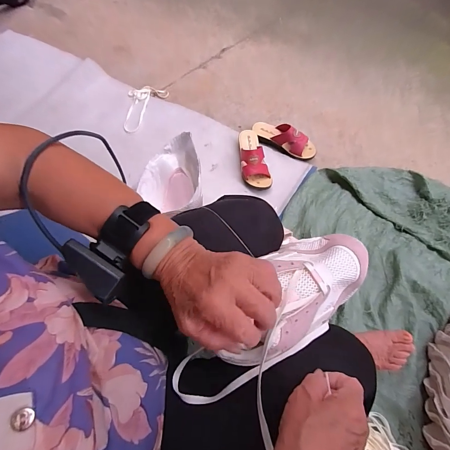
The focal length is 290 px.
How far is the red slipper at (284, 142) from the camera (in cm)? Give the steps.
Edges: (255, 123), (314, 157)
Actual size parallel to the image plane ≈ 23.1 cm
Size in pixels = √((314 - 255)² + (157 - 123)²) = 68 px
Depth = focal length · actual size / size in pixels = 290 · 23.1 / 68 = 98.5 cm
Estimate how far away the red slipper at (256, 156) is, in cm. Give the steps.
Edges: (242, 130), (260, 189)
Actual size parallel to the image plane ≈ 20.0 cm
Size in pixels = √((260 - 242)² + (189 - 130)²) = 62 px
Depth = focal length · actual size / size in pixels = 290 · 20.0 / 62 = 93.5 cm
